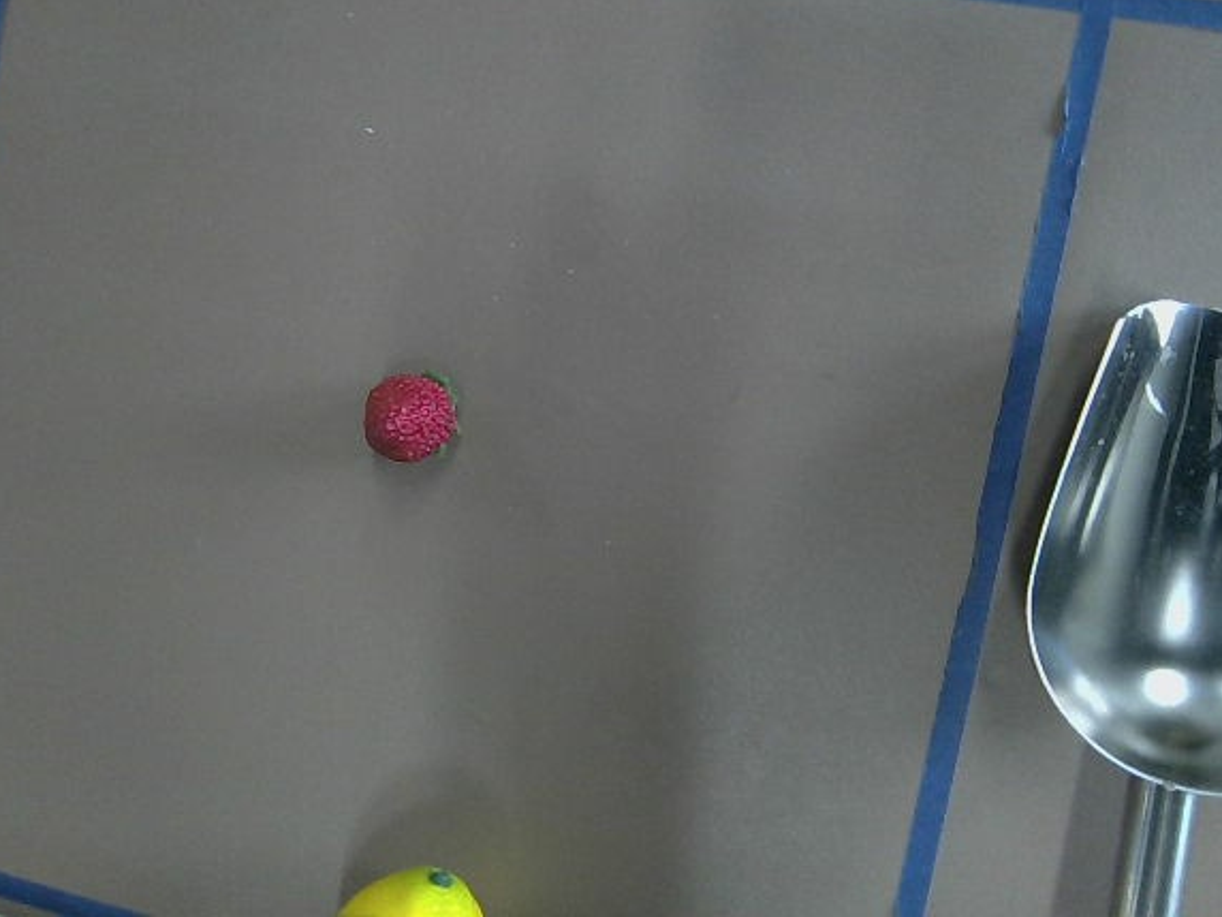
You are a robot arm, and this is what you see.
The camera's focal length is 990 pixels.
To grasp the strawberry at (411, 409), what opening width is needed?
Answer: approx. 31 mm
